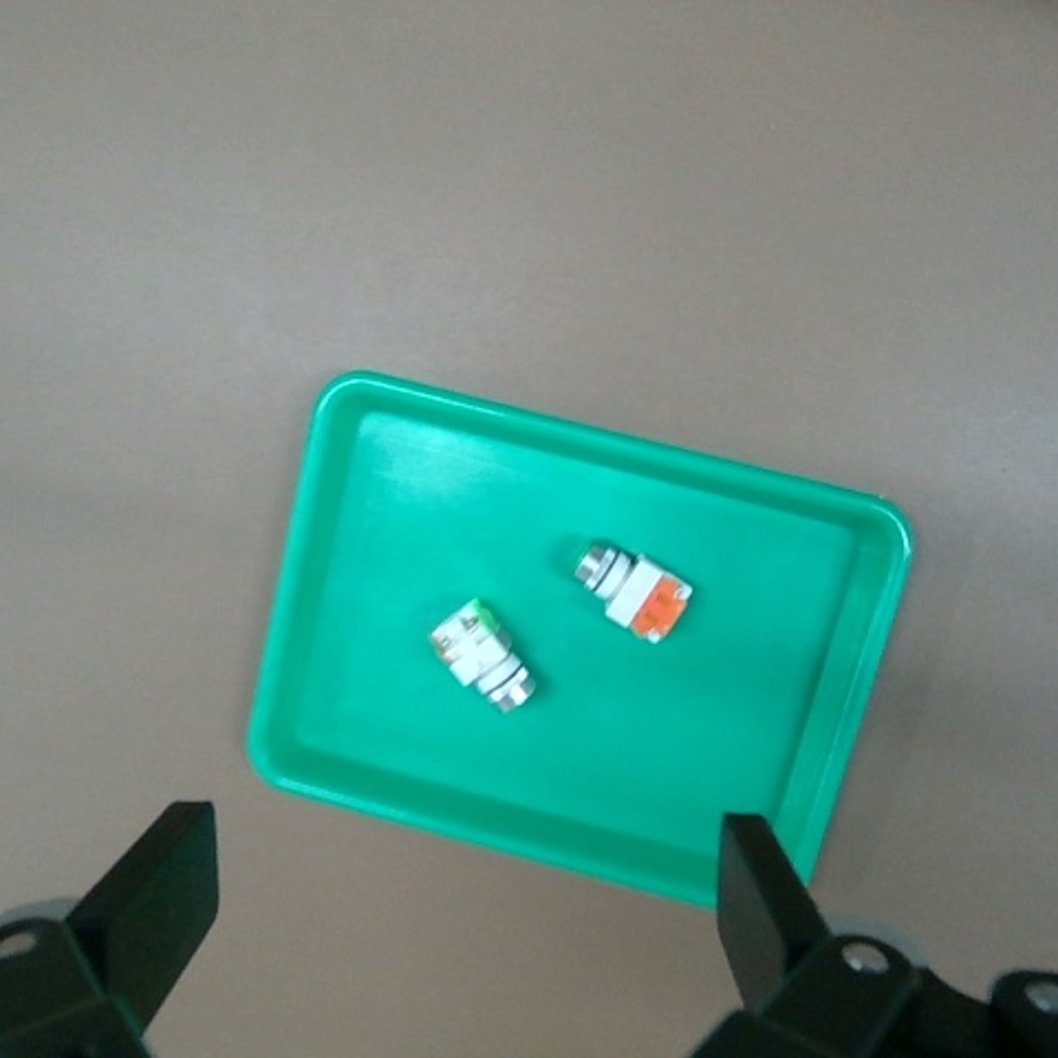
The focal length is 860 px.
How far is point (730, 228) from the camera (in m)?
0.469
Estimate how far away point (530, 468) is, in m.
0.495
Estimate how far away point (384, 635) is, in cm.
51.6
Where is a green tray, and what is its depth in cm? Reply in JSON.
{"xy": [439, 497], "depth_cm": 50.2}
